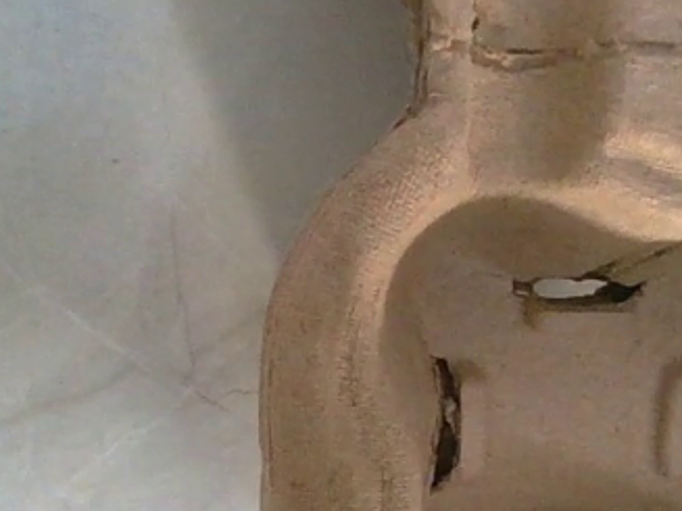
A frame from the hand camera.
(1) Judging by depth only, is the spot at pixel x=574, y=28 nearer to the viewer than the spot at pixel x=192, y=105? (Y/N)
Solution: Y
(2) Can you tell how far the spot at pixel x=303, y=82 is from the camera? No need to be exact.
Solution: 5in
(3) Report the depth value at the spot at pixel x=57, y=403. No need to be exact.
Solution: 5in
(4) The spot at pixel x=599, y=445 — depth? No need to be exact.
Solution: 5in
